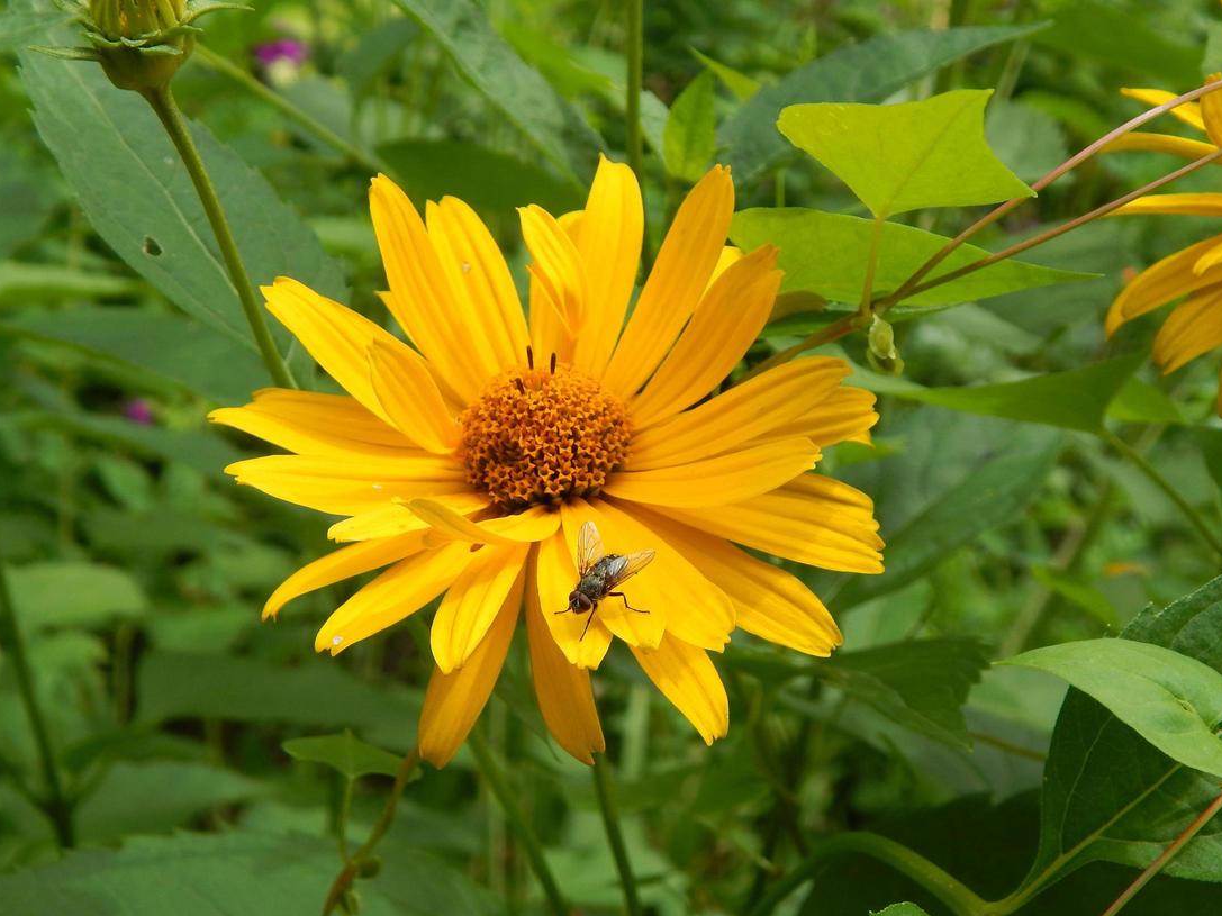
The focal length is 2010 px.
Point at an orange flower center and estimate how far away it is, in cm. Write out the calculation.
Location: (542, 438)
Endpoints: (459, 453), (630, 423)
Span in pixels = √((630 - 459)² + (453 - 423)²) = 174 px
True span ≈ 1.8 cm
Depth = focal length · true span / span in pixels = 2010 · 1.8 / 174 = 20.8 cm
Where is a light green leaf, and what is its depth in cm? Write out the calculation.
Location: (902, 252)
Endpoints: (732, 234), (1093, 278)
Span in pixels = √((1093 - 732)² + (278 - 234)²) = 364 px
True span ≈ 3.6 cm
Depth = focal length · true span / span in pixels = 2010 · 3.6 / 364 = 19.9 cm
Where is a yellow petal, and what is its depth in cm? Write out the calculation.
Location: (351, 478)
Endpoints: (227, 472), (465, 480)
Span in pixels = √((465 - 227)² + (480 - 472)²) = 238 px
True span ≈ 2.3 cm
Depth = focal length · true span / span in pixels = 2010 · 2.3 / 238 = 19.4 cm
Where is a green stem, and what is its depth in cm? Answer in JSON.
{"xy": [548, 885], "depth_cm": 22.8}
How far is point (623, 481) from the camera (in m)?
0.206
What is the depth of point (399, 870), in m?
0.242
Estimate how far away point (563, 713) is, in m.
0.190
